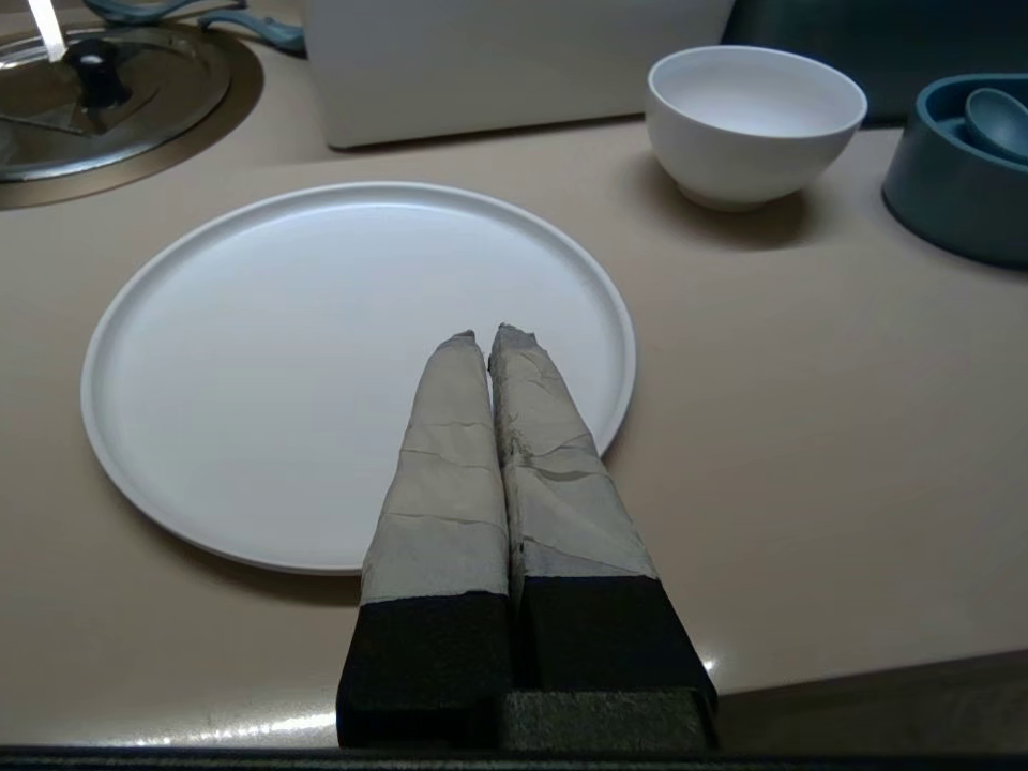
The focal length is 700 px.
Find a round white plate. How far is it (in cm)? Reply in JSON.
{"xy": [273, 330], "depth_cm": 33.7}
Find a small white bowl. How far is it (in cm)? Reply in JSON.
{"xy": [753, 110], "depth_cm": 42.3}
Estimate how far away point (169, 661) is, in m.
0.234
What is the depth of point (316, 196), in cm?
40.2
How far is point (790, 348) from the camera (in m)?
0.329
